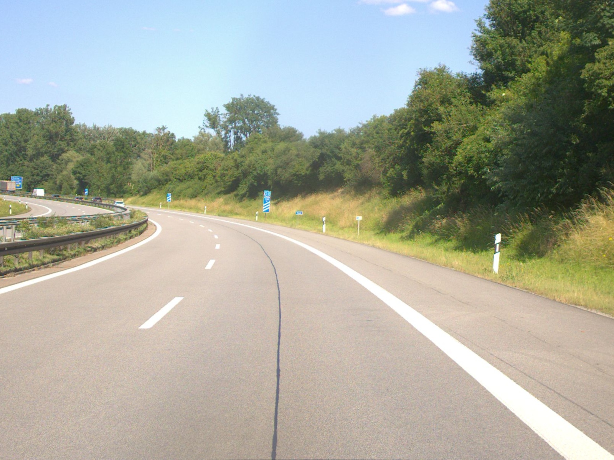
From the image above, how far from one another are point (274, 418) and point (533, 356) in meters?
4.77

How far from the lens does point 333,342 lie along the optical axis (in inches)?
597

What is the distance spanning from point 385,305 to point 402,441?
1212 cm

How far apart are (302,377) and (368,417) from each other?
7.75 feet

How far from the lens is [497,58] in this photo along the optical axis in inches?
2533

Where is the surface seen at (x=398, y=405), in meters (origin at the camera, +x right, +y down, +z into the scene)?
(0.71, 1.36, 10.28)

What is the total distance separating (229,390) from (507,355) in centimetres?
386

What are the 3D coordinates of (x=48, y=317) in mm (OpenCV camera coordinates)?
(-3639, 1226, 18530)

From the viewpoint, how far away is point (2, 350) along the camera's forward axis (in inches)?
564

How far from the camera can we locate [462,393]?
10971 millimetres

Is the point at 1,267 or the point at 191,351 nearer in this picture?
the point at 191,351

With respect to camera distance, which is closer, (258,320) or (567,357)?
(567,357)

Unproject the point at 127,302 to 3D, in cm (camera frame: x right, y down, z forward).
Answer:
(-294, 118, 2152)

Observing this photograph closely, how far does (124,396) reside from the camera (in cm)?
1074

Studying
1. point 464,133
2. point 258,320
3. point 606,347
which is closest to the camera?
point 606,347

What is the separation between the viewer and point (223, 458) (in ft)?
26.4

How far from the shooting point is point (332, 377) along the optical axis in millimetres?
12059

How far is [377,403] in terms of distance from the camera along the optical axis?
34.1 feet

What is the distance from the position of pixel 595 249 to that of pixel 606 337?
21.9m

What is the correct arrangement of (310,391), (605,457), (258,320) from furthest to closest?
(258,320) → (310,391) → (605,457)

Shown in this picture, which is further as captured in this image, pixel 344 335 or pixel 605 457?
pixel 344 335

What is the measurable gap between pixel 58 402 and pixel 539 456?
416 centimetres

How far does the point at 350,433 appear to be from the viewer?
9012mm
